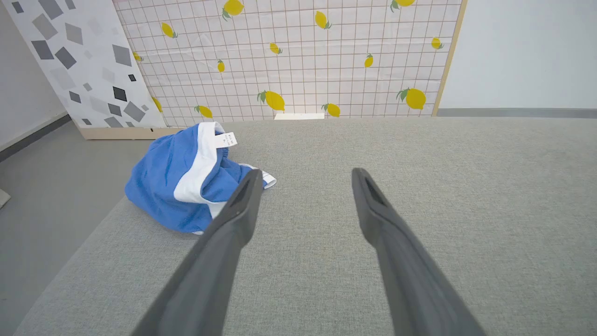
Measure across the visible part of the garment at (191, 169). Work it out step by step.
Actual size ~ 14.2 cm
Edge pixels: (154, 218), (223, 128)
Apparent size = sqrt((223 - 154)**2 + (218 - 128)**2) = 113 px
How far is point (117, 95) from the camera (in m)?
1.063
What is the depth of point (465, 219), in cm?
25.2
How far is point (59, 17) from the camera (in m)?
0.864
